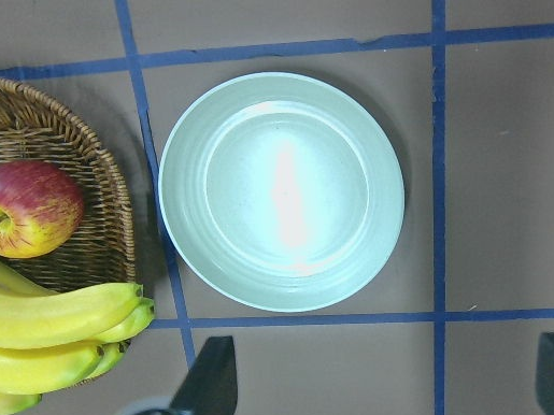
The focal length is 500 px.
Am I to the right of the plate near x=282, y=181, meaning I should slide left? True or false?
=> True.
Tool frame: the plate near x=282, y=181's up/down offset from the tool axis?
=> Target offset 0.019 m up.
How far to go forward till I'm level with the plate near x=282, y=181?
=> The plate near x=282, y=181 is 0.260 m ahead.
